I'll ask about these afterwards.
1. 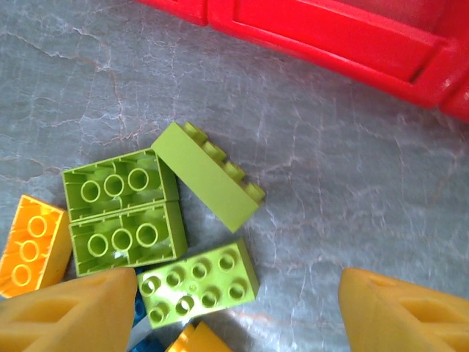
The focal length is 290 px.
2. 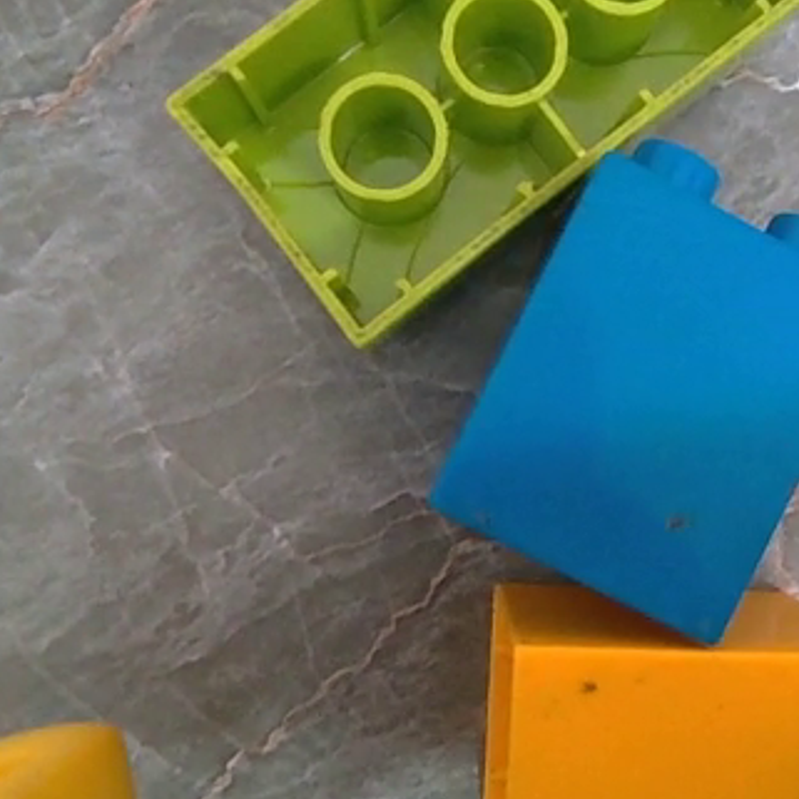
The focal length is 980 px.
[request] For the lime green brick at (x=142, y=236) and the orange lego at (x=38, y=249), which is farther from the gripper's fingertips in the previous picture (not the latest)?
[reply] orange lego
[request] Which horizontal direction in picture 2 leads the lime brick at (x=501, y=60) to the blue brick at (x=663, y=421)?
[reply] right
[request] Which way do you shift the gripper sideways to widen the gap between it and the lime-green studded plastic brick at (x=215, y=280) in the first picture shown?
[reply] right
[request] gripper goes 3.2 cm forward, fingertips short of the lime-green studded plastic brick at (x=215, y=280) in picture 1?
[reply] yep
